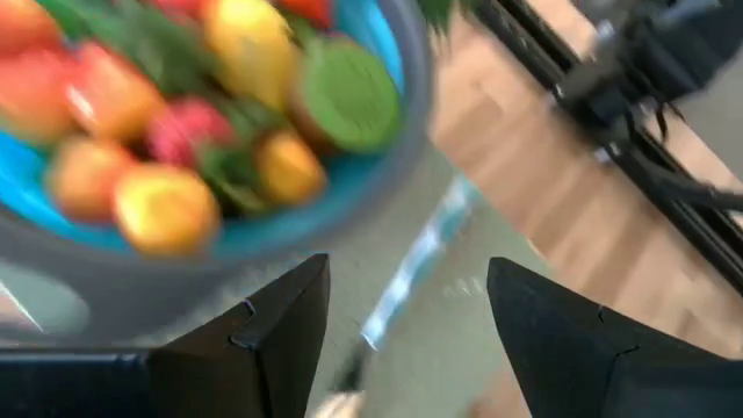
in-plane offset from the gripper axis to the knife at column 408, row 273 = right 9 millimeters, down 54 millimeters
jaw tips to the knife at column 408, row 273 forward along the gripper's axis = 99 millimeters
